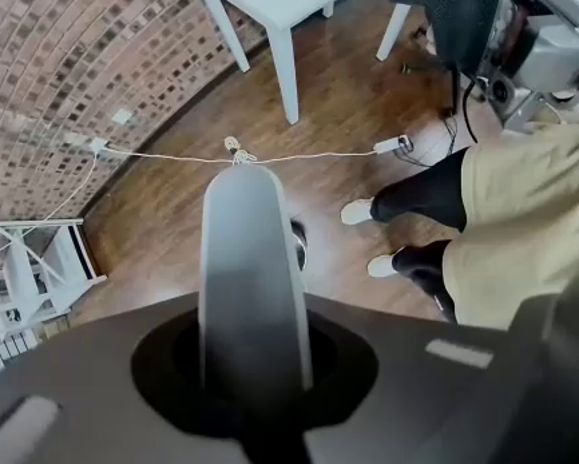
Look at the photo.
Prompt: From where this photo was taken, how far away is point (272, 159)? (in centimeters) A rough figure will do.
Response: It's 109 centimeters away.

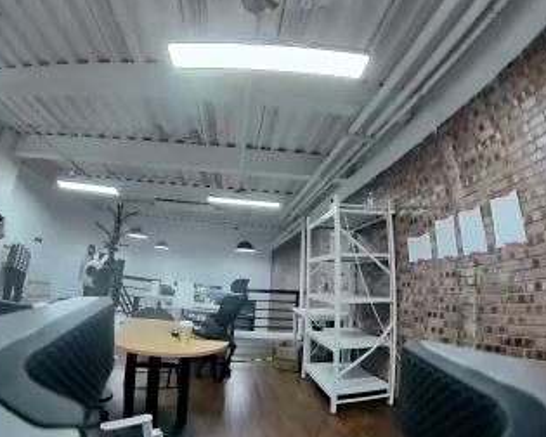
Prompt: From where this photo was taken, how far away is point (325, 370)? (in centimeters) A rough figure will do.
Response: It's 274 centimeters away.

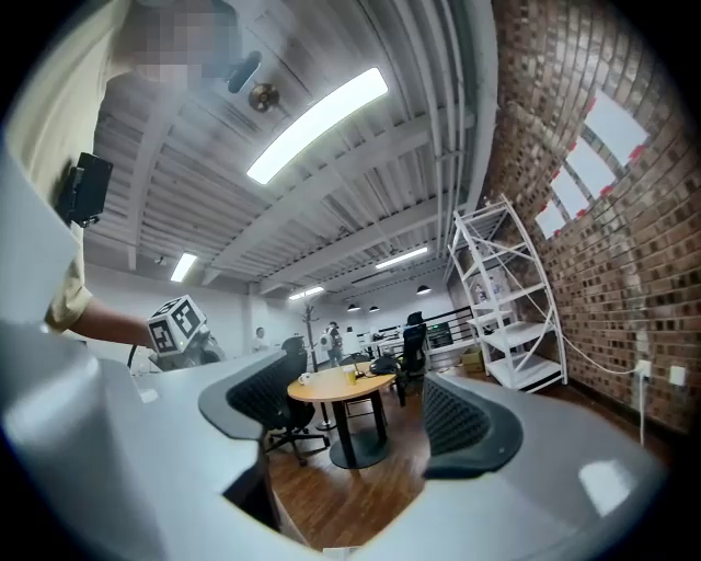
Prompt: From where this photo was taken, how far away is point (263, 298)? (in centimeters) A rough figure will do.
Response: It's 465 centimeters away.

